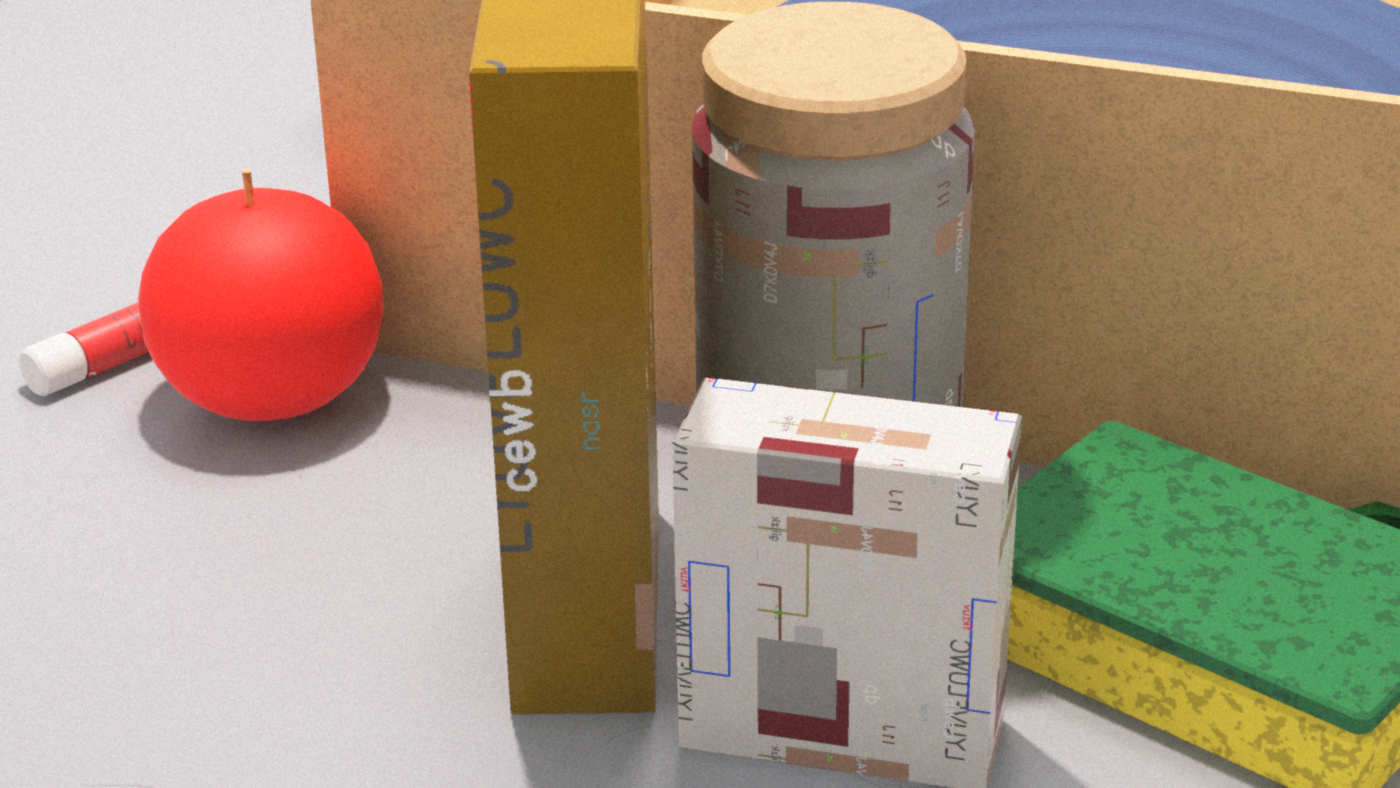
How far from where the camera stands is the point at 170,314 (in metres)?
0.700

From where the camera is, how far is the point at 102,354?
749 millimetres

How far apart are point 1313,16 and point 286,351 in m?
0.415

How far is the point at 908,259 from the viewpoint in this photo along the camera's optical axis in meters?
0.612

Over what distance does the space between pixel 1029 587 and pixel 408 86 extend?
229 mm

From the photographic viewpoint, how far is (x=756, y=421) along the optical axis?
0.567 meters

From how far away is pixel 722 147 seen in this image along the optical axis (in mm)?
611

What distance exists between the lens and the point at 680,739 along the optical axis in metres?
0.603

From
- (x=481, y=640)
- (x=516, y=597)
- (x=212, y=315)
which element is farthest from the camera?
(x=212, y=315)

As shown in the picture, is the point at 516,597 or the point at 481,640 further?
the point at 481,640

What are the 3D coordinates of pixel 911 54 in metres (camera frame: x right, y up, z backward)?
(0.050, 0.081, -0.613)

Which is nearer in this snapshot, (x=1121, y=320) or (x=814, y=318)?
(x=814, y=318)

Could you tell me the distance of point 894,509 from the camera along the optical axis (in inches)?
21.88

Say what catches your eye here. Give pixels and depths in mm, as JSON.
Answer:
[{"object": "jar", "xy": [833, 203], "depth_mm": 599}]

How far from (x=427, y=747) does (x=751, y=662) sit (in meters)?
0.081

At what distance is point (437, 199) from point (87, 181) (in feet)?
0.621

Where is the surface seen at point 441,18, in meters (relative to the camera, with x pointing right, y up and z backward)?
(-0.070, 0.102, -0.701)

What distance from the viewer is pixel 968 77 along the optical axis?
0.657m
